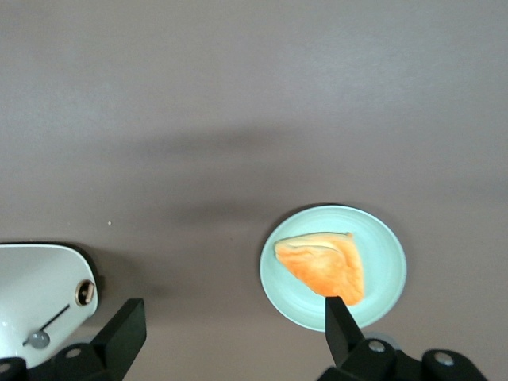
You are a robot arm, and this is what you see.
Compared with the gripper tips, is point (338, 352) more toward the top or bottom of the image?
Bottom
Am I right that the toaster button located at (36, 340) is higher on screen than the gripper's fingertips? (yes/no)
No
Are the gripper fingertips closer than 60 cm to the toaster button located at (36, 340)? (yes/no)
Yes
